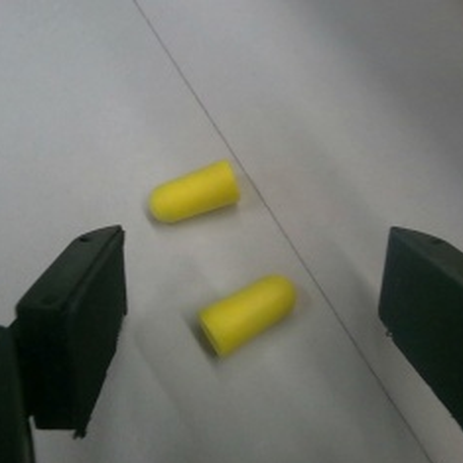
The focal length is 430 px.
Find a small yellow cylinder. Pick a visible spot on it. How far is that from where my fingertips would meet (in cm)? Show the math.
Where the fingertips would meet: pixel (249, 268), depth ≈ 11.2 cm
Small yellow cylinder: pixel (253, 310), depth ≈ 10.1 cm
Forward = object depth - fingertip depth = 10.1 - 11.2 = -1.1 cm
Right of the fingertips ≈ 0.0 cm
Down from the fingertips ≈ 0.9 cm
Distance = sqrt(forward^2 + right^2 + down^2) = sqrt((-1.1)^2 + 0.0^2 + 0.9^2) = 1.4 cm
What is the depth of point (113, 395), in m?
0.105
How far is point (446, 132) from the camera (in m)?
0.133
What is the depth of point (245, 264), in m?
0.117
